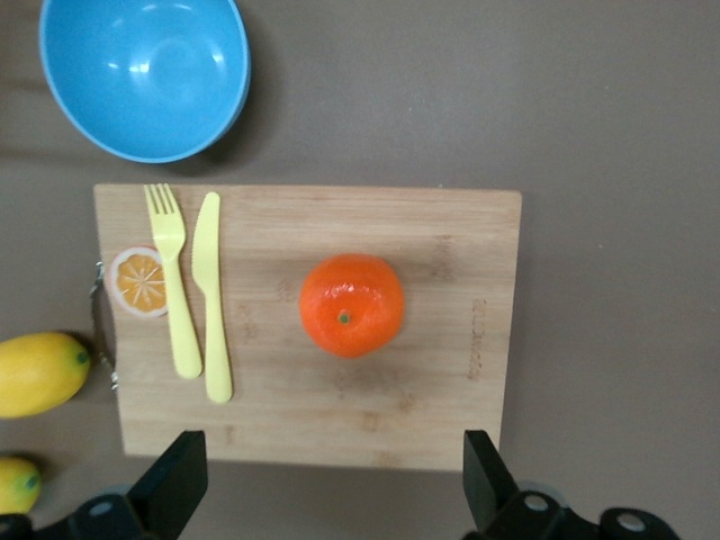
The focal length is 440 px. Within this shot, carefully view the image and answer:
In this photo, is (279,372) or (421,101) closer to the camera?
(421,101)

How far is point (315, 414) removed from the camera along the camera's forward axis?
36.9 cm

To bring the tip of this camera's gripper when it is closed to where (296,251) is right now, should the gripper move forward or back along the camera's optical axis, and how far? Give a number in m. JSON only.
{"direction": "forward", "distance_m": 0.177}

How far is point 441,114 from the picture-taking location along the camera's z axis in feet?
1.075

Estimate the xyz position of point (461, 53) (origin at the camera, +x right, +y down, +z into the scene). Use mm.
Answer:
(72, -163, 319)

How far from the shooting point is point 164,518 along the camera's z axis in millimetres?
120

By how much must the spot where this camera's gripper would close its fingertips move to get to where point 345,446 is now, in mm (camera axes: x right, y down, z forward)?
(-5, 85, 210)

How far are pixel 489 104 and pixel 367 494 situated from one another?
0.347 meters

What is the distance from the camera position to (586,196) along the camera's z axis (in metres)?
0.335

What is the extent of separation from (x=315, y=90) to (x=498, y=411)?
295 millimetres

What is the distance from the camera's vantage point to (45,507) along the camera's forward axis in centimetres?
41.7

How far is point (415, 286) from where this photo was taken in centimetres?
34.3

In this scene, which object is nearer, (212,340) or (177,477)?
(177,477)

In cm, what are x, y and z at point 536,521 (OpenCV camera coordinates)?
(3.9, 5.5, 9.7)

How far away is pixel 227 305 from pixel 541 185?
26.5 centimetres

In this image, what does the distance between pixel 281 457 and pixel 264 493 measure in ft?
0.165

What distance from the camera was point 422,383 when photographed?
0.359 m

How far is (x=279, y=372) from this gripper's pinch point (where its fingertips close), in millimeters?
208

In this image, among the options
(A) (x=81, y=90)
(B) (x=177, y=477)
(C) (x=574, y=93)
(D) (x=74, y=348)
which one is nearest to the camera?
(B) (x=177, y=477)

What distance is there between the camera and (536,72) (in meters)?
0.319

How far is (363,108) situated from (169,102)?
14.5 centimetres

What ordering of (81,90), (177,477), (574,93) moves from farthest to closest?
(574,93) > (81,90) > (177,477)

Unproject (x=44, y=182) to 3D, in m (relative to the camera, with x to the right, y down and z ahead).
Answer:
(-0.261, -0.075, 0.353)

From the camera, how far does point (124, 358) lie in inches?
14.40

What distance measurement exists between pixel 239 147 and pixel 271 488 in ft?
0.991

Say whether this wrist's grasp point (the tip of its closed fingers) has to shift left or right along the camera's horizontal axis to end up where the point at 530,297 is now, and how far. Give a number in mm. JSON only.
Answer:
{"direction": "right", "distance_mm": 146}

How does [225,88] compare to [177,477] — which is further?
[225,88]
